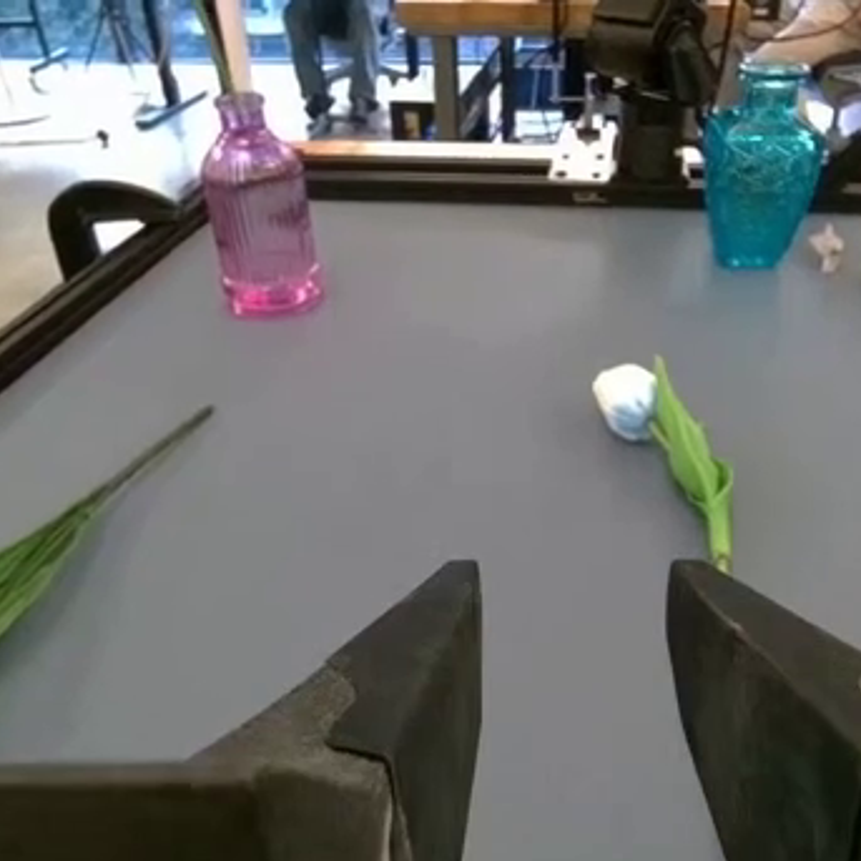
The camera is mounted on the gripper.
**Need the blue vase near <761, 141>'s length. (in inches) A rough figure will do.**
About 5 in

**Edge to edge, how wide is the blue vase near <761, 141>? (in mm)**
About 71 mm

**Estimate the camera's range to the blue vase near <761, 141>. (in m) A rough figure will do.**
About 0.52 m

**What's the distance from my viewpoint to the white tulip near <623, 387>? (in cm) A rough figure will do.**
About 40 cm

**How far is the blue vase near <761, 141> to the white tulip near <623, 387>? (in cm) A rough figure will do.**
About 23 cm

